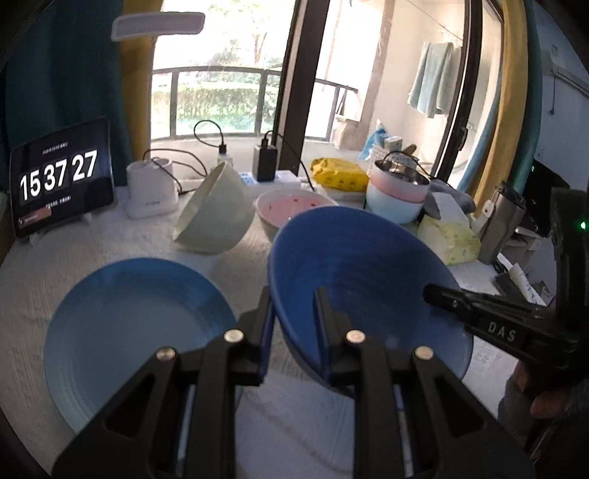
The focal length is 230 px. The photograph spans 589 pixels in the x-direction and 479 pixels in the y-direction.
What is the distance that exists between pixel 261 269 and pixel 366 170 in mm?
412

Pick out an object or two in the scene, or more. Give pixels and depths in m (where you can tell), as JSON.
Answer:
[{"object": "clock tablet", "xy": [60, 180]}, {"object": "pink bowl", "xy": [294, 206]}, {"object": "cream bowl", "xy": [217, 213], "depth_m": 0.228}, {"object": "dark blue bowl", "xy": [368, 265], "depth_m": 0.196}, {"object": "light blue plate", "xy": [132, 324], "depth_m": 0.169}]

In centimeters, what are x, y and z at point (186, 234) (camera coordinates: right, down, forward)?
(-11.5, -0.4, 22.4)

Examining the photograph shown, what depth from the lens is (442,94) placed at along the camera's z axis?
114.6 centimetres

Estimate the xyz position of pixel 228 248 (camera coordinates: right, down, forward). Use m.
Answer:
(-0.079, 0.013, 0.272)

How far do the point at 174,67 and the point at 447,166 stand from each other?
199.0 centimetres

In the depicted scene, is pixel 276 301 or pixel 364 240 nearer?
pixel 276 301

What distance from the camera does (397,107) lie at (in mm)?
2028

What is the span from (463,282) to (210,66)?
6.694 ft

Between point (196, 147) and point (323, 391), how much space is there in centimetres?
199.8

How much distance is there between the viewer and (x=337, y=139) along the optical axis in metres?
2.130

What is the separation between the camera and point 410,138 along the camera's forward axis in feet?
7.151

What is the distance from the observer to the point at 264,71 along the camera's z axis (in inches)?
60.82

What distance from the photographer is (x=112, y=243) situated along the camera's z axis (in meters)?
0.256

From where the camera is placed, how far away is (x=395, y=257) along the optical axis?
0.193 metres

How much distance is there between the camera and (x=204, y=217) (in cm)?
22.0

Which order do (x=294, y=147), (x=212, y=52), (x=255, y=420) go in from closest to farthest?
(x=255, y=420) → (x=294, y=147) → (x=212, y=52)

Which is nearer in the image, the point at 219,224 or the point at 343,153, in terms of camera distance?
the point at 219,224
